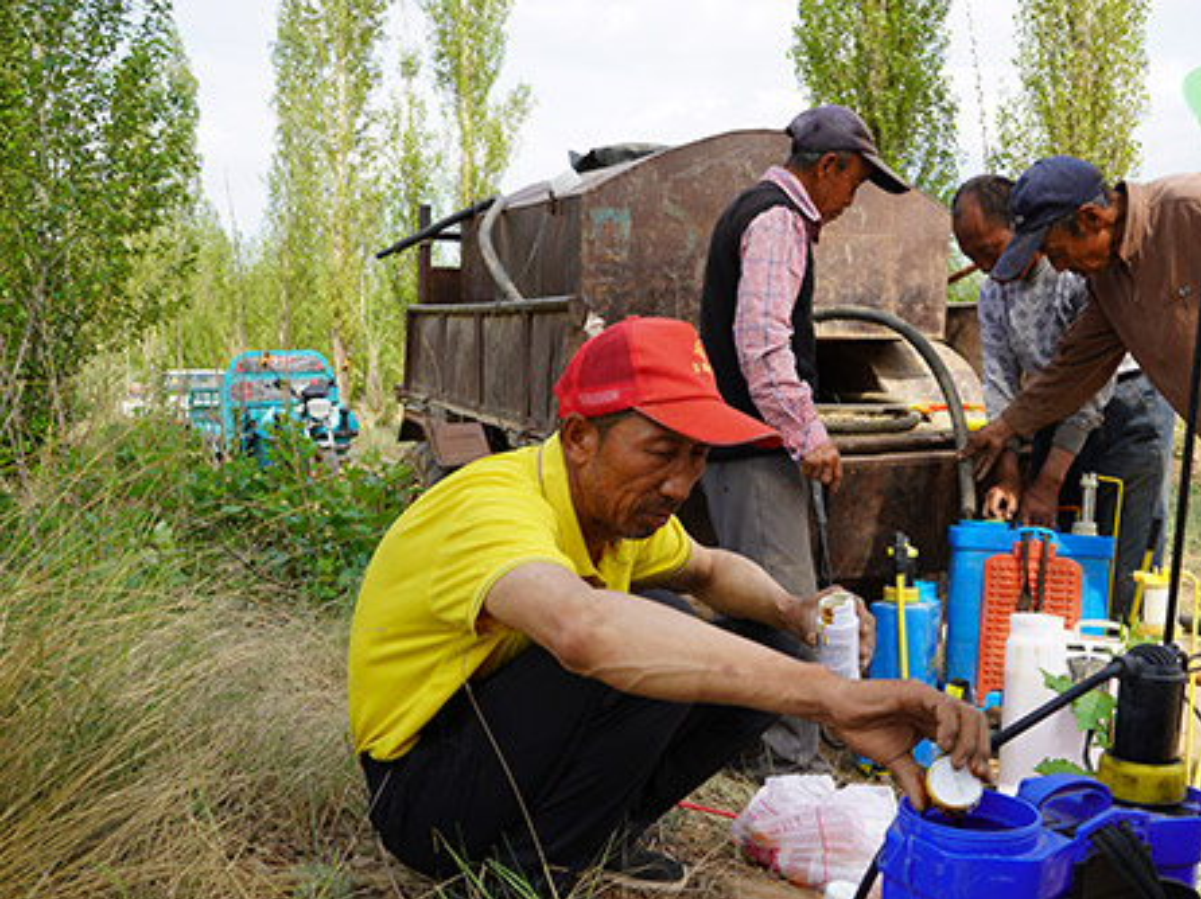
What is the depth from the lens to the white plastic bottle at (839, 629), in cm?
313.9
